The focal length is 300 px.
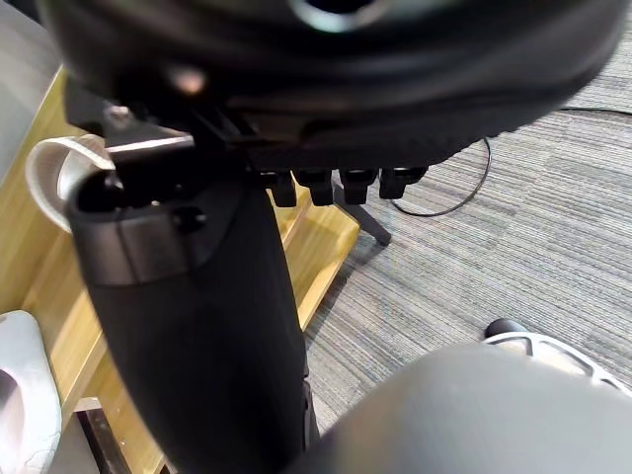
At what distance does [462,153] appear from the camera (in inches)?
24.19

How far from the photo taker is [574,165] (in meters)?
0.511

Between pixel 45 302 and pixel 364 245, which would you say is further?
pixel 364 245

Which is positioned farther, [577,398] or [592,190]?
[592,190]

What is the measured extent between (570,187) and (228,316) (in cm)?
64.6

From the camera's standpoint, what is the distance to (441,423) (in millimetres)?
117

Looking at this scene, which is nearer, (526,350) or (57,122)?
(57,122)

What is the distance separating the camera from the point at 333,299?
2.238 ft

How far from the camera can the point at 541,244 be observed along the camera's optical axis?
1.660 feet

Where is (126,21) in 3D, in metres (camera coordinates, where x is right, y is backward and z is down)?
(-0.025, -0.038, -0.028)

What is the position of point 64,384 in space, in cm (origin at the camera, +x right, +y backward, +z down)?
(-26.0, -29.9, 14.6)

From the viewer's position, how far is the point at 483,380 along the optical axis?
146 mm

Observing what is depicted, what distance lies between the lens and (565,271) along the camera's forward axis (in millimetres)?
482

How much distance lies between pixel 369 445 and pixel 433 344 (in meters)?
0.515

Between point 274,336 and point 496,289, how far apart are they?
1.868 feet

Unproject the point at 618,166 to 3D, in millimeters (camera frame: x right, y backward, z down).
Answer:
(491, -479, -122)

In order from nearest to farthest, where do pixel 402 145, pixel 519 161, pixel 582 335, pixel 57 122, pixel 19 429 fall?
pixel 402 145 → pixel 19 429 → pixel 57 122 → pixel 582 335 → pixel 519 161

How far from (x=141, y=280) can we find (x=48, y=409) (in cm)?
38.9

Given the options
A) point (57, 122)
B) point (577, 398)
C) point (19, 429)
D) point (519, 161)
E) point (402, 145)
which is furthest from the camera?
point (519, 161)

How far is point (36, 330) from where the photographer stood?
1.191ft

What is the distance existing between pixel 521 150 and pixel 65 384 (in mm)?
757

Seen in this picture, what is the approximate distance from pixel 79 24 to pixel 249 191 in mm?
33

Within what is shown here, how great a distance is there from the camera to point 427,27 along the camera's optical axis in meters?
0.040
